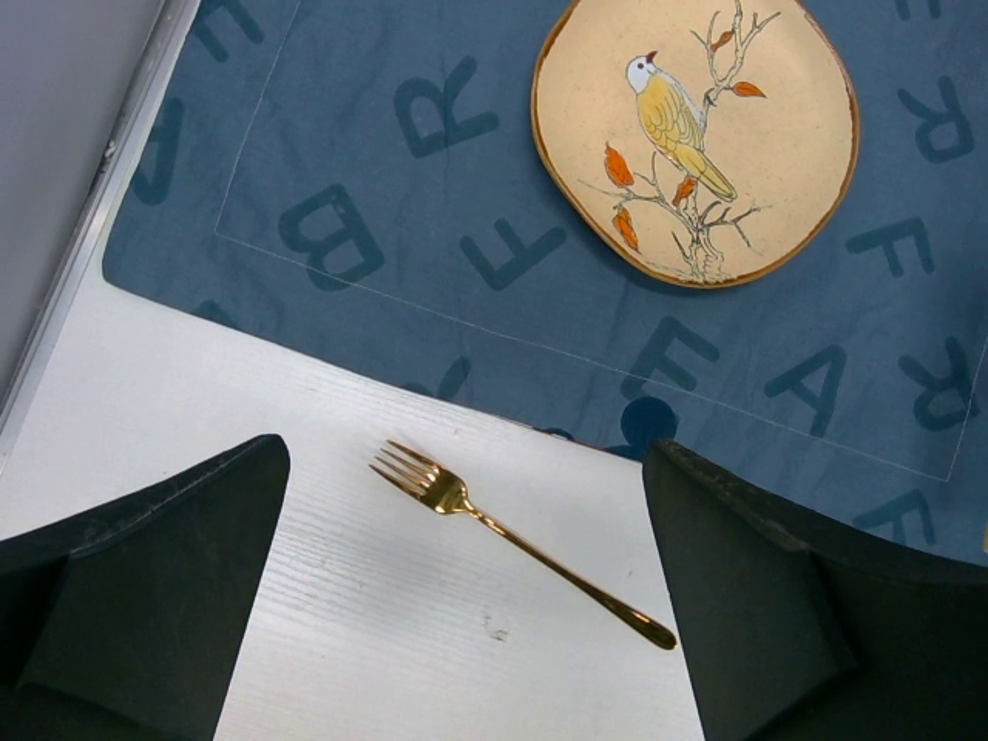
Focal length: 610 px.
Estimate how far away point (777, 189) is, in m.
0.368
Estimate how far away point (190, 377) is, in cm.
33.2
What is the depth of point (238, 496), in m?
0.121
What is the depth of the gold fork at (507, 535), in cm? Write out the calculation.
Actual size ≈ 21.0 cm
Edges: (381, 451), (674, 646)
Apparent size = sqrt((674 - 381)^2 + (646 - 451)^2) = 352 px
Distance = focal length * actual size / apparent size = 610 * 21.0 / 352 = 36.4 cm
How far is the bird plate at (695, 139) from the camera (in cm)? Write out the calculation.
Actual size ≈ 19.7 cm
Edges: (537, 144), (857, 144)
Apparent size = 857 - 537 = 320 px
Distance = focal length * actual size / apparent size = 610 * 19.7 / 320 = 37.6 cm
